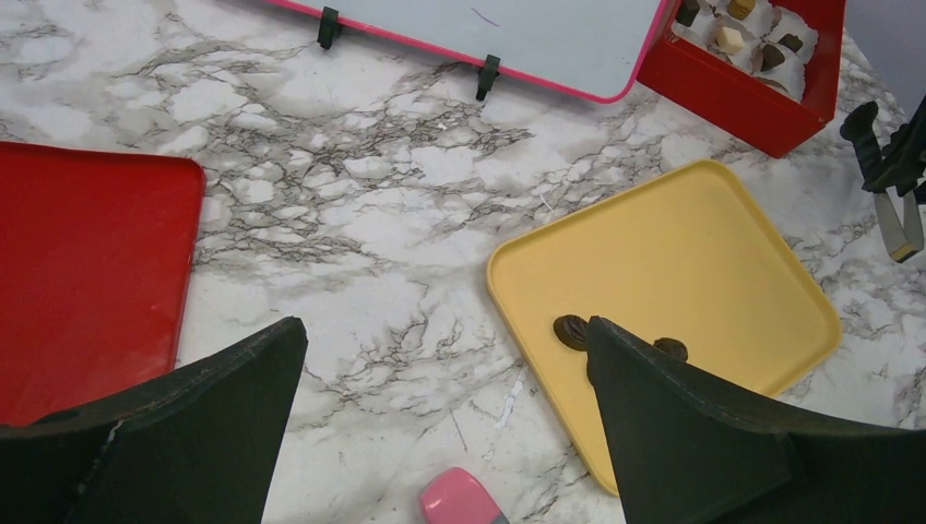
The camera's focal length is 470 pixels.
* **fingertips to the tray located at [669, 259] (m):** 0.354
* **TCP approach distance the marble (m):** 0.241
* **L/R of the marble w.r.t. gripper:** left
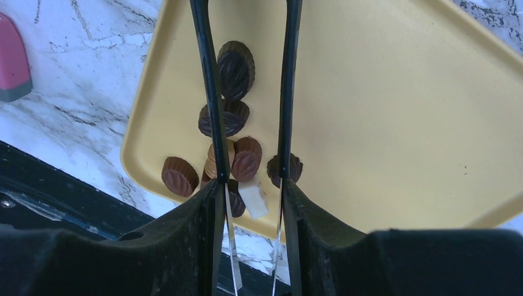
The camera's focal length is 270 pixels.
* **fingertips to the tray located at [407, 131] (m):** 0.122
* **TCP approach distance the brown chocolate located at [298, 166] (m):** 0.044
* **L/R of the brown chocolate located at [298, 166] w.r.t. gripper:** right
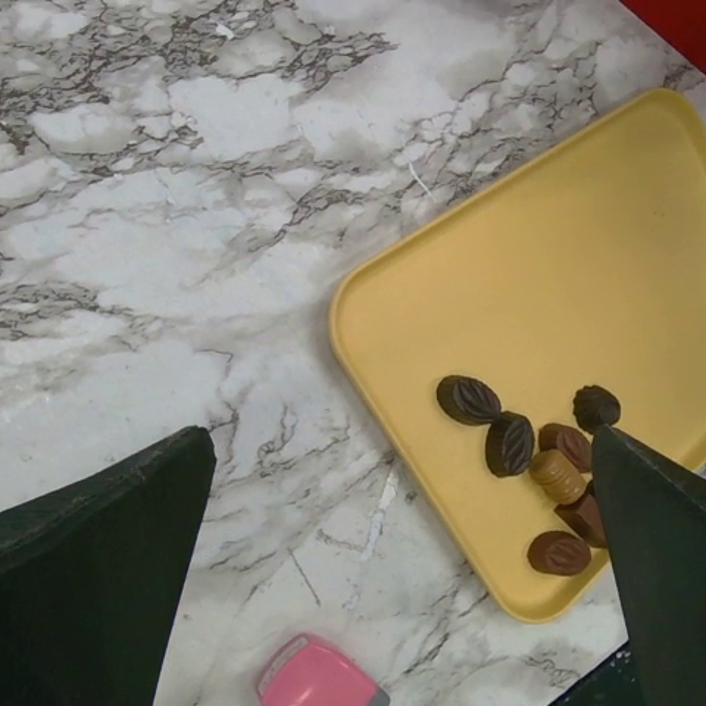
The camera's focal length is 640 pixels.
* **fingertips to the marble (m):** 0.216
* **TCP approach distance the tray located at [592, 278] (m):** 0.210
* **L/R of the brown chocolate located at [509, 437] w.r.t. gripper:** right
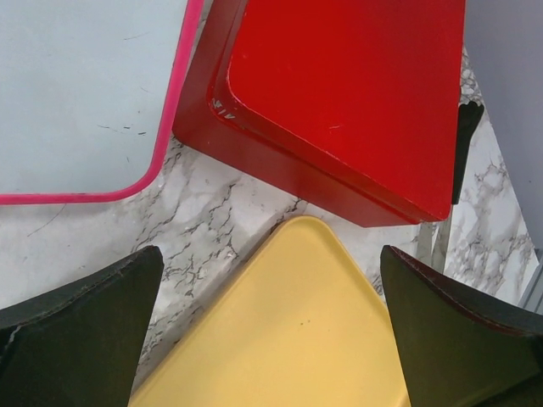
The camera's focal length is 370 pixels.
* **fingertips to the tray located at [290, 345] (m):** 0.147
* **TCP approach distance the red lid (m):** 0.118
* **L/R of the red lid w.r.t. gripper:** right
